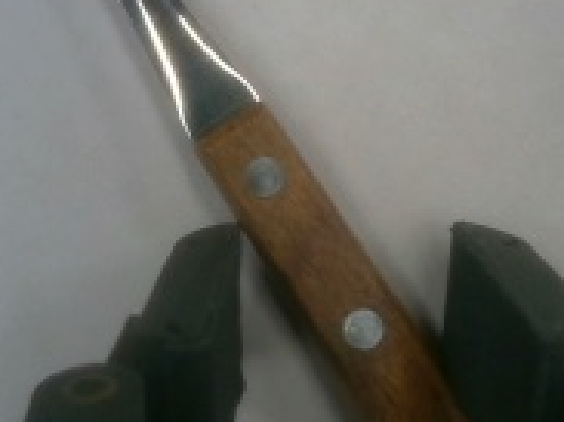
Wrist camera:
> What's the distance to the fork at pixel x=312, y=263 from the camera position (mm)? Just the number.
100
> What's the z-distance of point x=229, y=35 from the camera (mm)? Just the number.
116
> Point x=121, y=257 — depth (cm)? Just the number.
11.3
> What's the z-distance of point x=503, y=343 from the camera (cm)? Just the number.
7.5
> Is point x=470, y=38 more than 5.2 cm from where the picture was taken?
Yes.
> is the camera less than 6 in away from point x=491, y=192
Yes.
